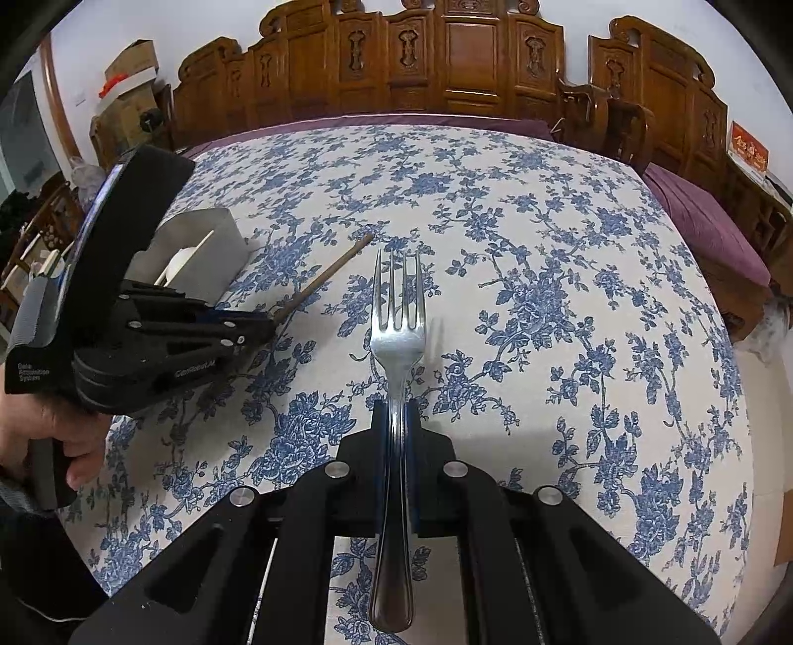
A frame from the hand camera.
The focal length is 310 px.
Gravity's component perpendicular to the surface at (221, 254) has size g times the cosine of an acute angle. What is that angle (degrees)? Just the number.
89

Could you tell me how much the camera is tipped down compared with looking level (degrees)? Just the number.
52

